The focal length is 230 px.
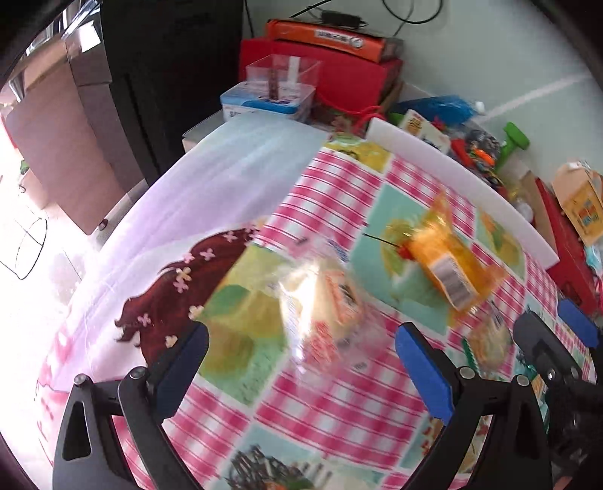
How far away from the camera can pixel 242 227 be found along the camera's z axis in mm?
196

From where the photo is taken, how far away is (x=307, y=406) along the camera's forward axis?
143 millimetres

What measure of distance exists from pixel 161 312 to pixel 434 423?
0.809ft

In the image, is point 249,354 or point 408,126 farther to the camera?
point 408,126

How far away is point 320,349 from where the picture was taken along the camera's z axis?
0.116m

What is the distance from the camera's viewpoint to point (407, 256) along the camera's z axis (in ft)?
0.648

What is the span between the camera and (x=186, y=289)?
16.7 centimetres

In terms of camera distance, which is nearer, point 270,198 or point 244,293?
point 244,293

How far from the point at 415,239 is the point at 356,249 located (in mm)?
51

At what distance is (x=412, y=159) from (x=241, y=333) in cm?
29.4

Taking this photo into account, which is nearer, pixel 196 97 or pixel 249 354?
pixel 249 354

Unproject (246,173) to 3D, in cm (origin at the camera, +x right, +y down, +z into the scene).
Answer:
(-5.6, -8.8, 22.3)

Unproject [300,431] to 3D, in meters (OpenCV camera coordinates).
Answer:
(0.000, 0.124, 0.134)

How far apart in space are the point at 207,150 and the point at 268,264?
16.7 cm

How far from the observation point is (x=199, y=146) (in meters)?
0.240

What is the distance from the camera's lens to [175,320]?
0.156 metres

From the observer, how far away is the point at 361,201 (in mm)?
211

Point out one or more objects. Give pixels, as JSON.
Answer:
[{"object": "clear-wrapped bun", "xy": [320, 302]}]
